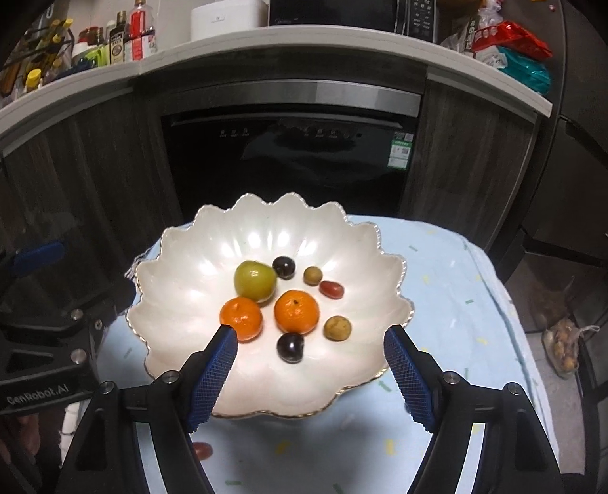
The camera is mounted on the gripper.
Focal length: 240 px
Need the closer of the point at 126,271 and the point at 337,382 to the camera.
the point at 337,382
I'm trying to tell which is farther from the camera, the point at 272,414 or the point at 305,123.
the point at 305,123
Is there a scalloped white bowl in this image?
yes
